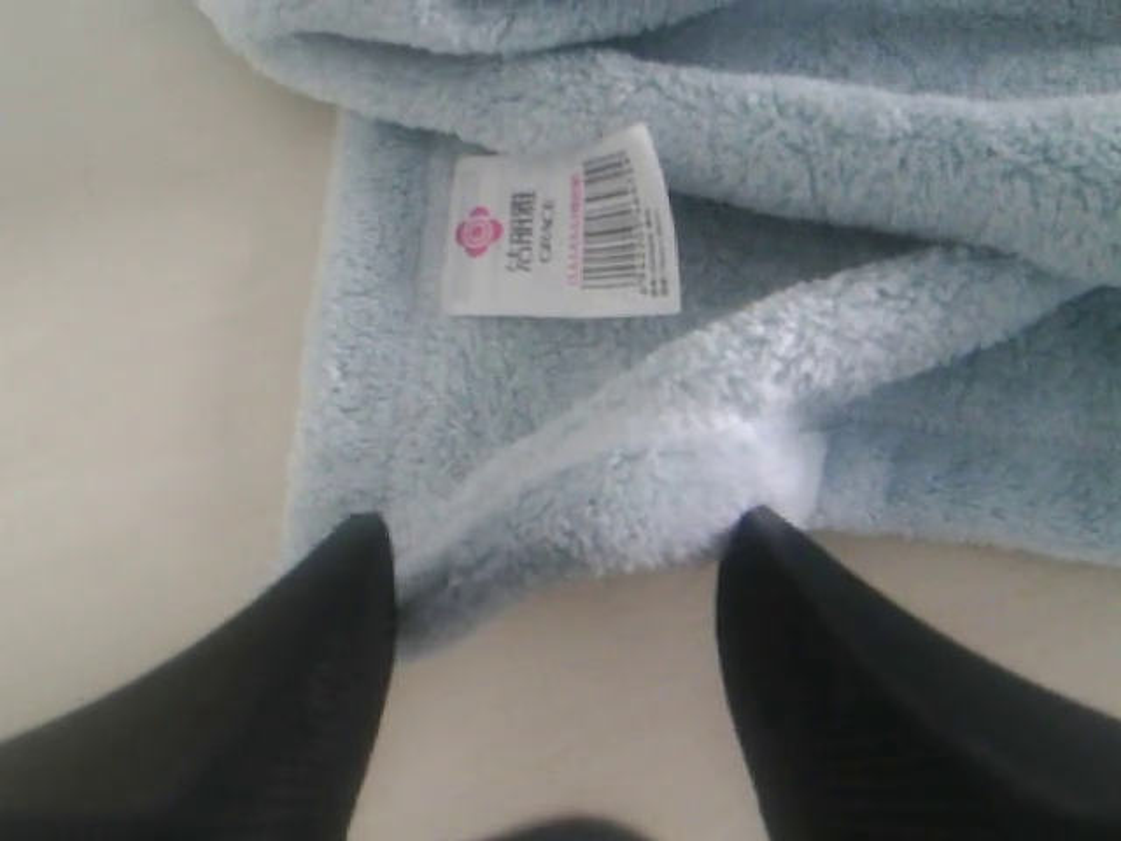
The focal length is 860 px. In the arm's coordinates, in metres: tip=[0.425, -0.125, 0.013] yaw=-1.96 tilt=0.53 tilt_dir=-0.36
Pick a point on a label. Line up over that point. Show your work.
Label: pixel (566, 235)
Spot straight below the gripper: (569, 595)
Error right in the picture ~ -0.001 m
Error up in the picture ~ 0.064 m
Picture right, in the arm's axes = (cos(yaw), sin(yaw)) = (cos(-1.96), sin(-1.96)) = (-0.379, -0.925)
Picture up, in the arm's axes = (-sin(yaw), cos(yaw)) = (0.925, -0.379)
Move = error right * picture right + error up * picture up = -0.001 * (-0.379, -0.925) + 0.064 * (0.925, -0.379) = (0.060, -0.023) m
Goal = tip + move = (0.425, -0.125) + (0.060, -0.023) = (0.485, -0.148) m
Length of the move = sqrt(0.060**2 + (-0.023)**2) = 0.064 m
Lined up before the move (within 0.02 m)? 0.064 >= 0.02, so no
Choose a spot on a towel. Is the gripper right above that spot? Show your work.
Towel: pixel (955, 263)
Spot straight below the gripper: (569, 595)
Error right in the picture ~ 0.059 m
Error up in the picture ~ 0.052 m
Picture right, in the arm's axes = (cos(yaw), sin(yaw)) = (cos(-1.96), sin(-1.96)) = (-0.379, -0.925)
Picture up, in the arm's axes = (-sin(yaw), cos(yaw)) = (0.925, -0.379)
Move = error right * picture right + error up * picture up = 0.059 * (-0.379, -0.925) + 0.052 * (0.925, -0.379) = (0.026, -0.074) m
Goal = tip + move = (0.425, -0.125) + (0.026, -0.074) = (0.451, -0.199) m
Length of the move = sqrt(0.026**2 + (-0.074)**2) = 0.078 m
Lined up (within 0.02 m)? 0.078 >= 0.02, so no
